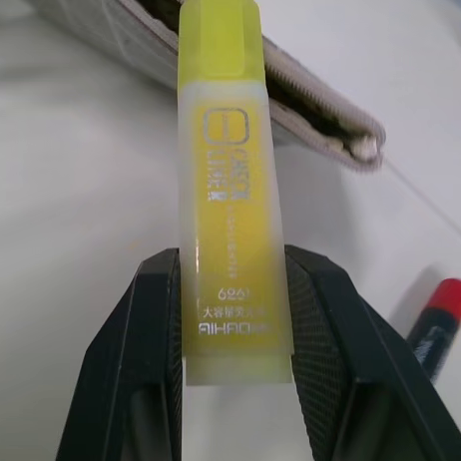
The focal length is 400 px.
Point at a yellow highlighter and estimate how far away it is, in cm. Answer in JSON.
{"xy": [229, 182], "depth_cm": 9.4}
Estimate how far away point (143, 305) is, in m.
0.070
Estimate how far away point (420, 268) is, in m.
0.226
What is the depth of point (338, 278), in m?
0.075
